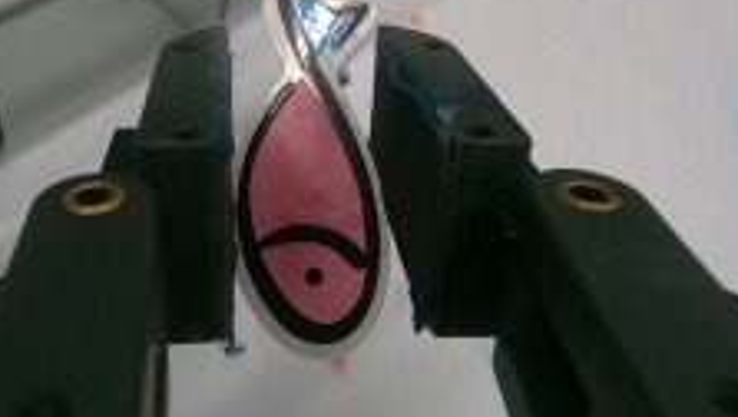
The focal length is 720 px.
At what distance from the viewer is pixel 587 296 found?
0.220 feet

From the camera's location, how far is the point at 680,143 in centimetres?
19.9

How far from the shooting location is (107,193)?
0.07 metres

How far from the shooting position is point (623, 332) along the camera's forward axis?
6.3cm

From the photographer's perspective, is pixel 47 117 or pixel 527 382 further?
pixel 47 117

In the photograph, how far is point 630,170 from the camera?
190 millimetres

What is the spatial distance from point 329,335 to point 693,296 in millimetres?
43

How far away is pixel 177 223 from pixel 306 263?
20 mm

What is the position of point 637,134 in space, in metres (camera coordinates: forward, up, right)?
(0.197, 0.020, 0.068)

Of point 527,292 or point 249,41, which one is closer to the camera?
point 527,292

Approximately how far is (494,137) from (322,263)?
0.03 metres

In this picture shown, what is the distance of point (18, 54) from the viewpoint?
4.69 inches

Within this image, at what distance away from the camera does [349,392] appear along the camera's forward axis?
141 millimetres

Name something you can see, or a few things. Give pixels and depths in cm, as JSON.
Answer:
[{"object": "small pink fish-shaped tag", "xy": [316, 220], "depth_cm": 9.4}]

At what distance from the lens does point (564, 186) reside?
81 millimetres

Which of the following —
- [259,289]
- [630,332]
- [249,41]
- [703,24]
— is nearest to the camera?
[630,332]

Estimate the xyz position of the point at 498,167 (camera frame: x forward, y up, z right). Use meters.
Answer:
(0.082, 0.005, 0.014)

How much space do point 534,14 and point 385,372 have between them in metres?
0.12
